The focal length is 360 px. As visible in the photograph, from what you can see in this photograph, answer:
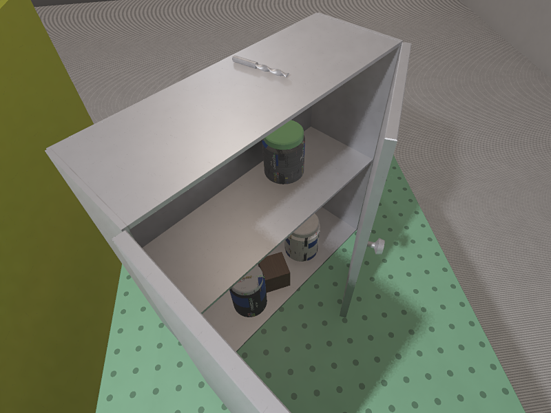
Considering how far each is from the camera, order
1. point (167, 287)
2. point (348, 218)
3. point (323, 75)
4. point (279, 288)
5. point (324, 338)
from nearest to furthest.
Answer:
point (167, 287), point (323, 75), point (324, 338), point (279, 288), point (348, 218)

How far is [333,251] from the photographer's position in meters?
0.86

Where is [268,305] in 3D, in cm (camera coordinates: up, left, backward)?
(-21.7, 1.6, -77.9)

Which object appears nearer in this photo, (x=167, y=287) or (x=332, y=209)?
(x=167, y=287)

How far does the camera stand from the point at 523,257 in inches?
75.70

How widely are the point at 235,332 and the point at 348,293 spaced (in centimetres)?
25.0

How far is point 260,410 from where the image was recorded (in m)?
0.23

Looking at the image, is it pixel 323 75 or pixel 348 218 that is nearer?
pixel 323 75

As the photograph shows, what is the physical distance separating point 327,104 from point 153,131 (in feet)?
1.35

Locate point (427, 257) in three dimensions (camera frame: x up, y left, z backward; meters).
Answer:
(-0.123, -0.363, -0.852)

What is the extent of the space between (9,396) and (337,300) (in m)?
0.70

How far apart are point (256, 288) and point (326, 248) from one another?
253mm

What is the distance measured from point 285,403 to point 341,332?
17.6 cm

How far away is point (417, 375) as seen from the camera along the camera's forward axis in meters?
0.68

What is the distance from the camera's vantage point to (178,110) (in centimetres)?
44.4

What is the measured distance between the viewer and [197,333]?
26.1cm

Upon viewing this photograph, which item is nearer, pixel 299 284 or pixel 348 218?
pixel 299 284

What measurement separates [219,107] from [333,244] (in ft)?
1.73

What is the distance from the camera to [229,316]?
0.77m

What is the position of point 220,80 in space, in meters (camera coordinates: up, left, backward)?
(0.173, 0.076, -0.487)

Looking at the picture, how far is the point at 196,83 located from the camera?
0.48 metres

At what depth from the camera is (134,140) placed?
1.338 ft

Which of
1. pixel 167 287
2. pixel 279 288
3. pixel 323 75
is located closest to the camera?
pixel 167 287
